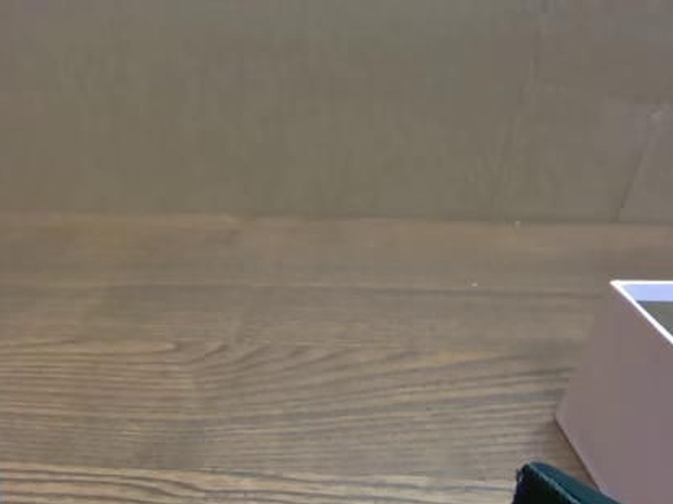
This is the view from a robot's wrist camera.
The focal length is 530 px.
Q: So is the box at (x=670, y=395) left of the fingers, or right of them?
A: Confirmed: right.
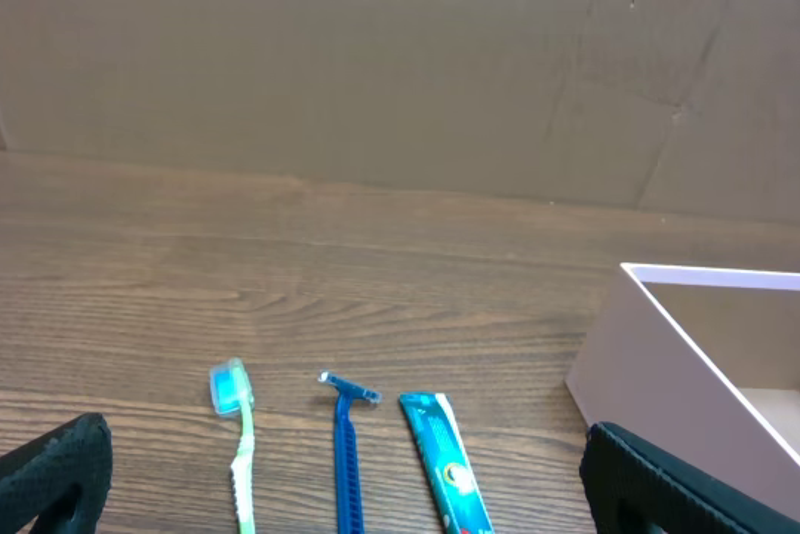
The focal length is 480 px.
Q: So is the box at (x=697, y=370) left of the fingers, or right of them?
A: Confirmed: right.
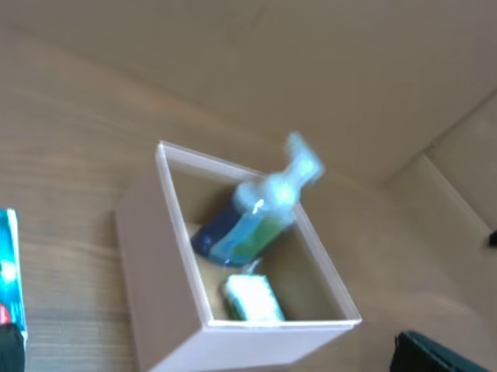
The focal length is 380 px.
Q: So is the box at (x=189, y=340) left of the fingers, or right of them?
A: Confirmed: left.
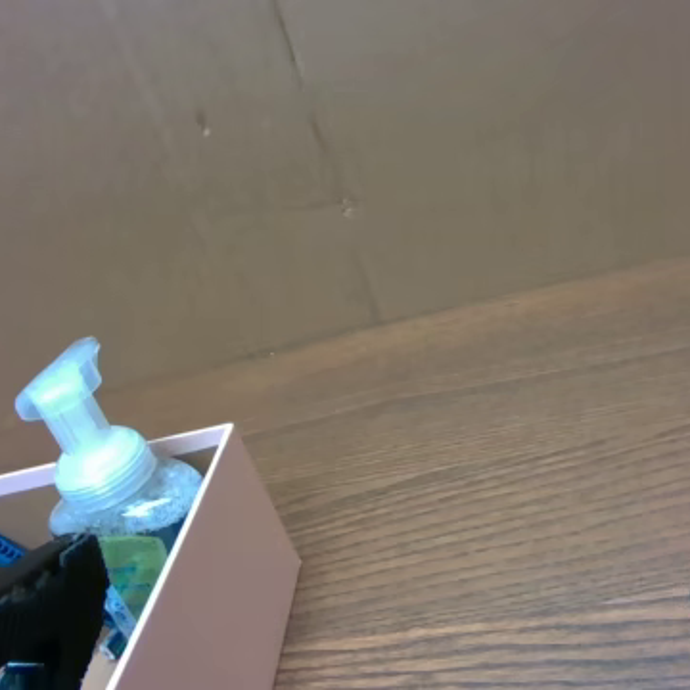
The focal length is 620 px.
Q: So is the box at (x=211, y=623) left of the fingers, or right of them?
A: Confirmed: left.
